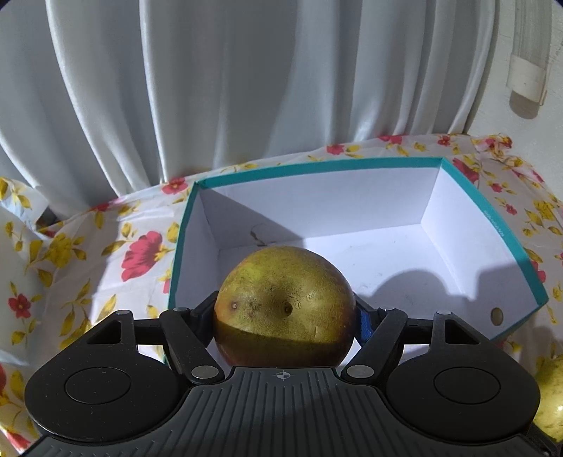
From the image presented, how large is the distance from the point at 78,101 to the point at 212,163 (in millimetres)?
253

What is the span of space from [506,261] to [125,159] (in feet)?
1.670

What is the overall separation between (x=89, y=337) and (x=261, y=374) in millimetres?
61

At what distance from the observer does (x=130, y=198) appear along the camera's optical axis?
0.402 meters

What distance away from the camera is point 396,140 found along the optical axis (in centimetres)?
48.8

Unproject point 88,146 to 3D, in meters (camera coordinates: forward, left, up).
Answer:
(0.337, 0.323, 0.143)

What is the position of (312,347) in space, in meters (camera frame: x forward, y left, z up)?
(0.095, -0.012, -0.045)

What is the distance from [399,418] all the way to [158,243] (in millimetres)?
361

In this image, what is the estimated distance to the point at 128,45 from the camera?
0.805 feet

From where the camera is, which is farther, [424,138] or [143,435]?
[424,138]

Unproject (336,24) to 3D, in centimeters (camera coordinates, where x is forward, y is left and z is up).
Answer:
(31.0, -8.6, 32.4)

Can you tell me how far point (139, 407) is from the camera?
43 mm

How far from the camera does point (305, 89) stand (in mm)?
393

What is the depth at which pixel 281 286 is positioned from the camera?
10.4 cm

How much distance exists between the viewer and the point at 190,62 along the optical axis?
29.0cm

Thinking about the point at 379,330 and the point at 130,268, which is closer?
the point at 379,330

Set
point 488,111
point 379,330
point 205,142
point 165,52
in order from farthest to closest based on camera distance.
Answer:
point 488,111 > point 205,142 > point 165,52 > point 379,330

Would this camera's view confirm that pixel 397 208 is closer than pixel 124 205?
Yes

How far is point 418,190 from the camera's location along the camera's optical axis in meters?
0.289

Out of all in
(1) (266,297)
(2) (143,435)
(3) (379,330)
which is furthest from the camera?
(1) (266,297)

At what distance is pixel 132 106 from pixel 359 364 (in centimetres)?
41.6

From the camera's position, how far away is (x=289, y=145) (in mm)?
466

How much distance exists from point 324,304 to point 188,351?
0.055m
